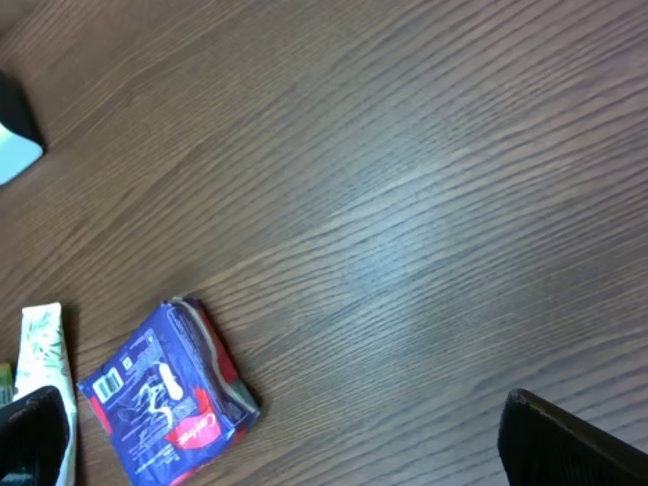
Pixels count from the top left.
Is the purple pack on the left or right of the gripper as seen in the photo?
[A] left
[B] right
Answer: [A] left
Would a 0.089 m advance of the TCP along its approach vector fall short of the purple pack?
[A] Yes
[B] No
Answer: [A] Yes
